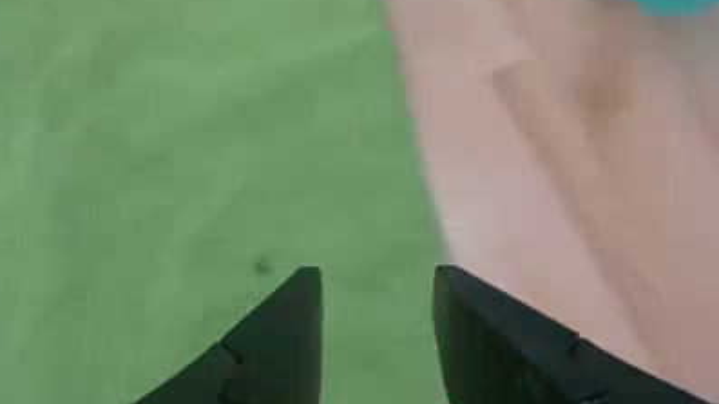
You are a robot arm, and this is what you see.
**Question:** is the camera less than 4 inches away from the surface at (122, 232)
[a] No [b] Yes
**Answer:** [a] No

**Question:** Taking depth into account, what's the distance between the surface at (185, 298) and the surface at (672, 377)?
[a] 11 inches [b] 7 inches
**Answer:** [b] 7 inches

**Question:** What's the distance from my viewpoint to the surface at (672, 377)?
[a] 9 inches [b] 4 inches [c] 2 inches [d] 19 inches
**Answer:** [a] 9 inches

**Question:** Tell me how far into the scene the surface at (185, 298) sits, measured from the camera.
[a] 2 inches [b] 5 inches [c] 9 inches
**Answer:** [c] 9 inches

